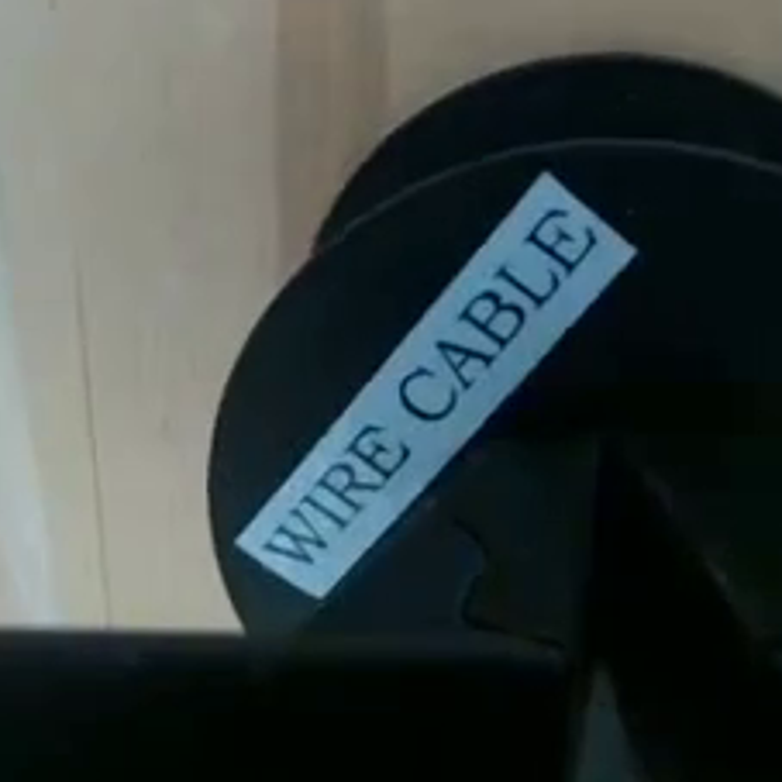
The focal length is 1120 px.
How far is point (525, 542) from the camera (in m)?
0.069
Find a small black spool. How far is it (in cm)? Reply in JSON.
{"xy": [773, 404], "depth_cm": 8.7}
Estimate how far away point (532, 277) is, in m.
0.087
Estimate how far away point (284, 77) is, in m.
0.114
